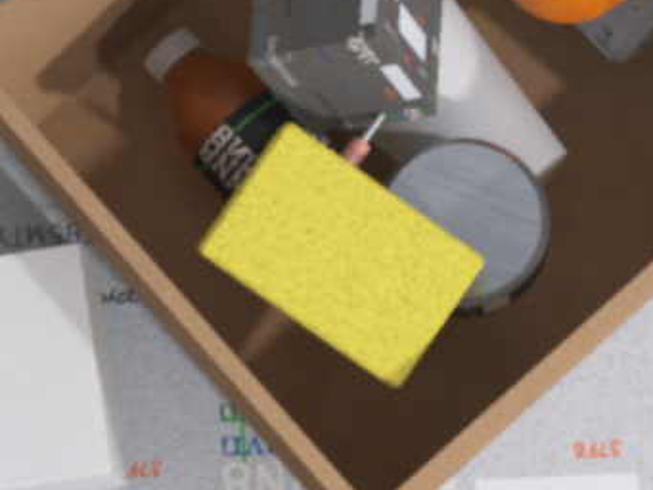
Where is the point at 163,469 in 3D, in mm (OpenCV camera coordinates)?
(-86, 119, 1087)

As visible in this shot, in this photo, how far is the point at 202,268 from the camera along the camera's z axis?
1.105 metres

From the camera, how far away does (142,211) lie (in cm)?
111.1

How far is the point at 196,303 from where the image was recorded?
110.1cm

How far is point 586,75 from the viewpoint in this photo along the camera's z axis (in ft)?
3.692

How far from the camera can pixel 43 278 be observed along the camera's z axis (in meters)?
1.015

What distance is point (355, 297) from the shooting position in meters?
0.953

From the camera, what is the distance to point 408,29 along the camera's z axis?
0.984m

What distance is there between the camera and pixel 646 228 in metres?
1.109
